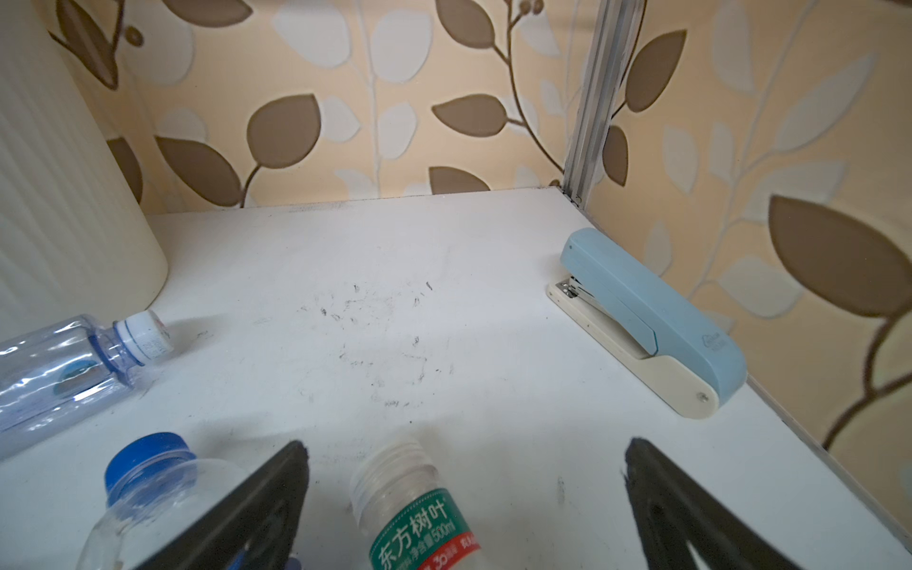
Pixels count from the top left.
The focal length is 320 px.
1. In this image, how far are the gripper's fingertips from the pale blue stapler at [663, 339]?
around 7.4 inches
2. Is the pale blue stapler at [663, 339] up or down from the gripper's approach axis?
down
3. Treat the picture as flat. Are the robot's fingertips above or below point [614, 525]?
above
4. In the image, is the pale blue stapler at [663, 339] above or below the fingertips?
above
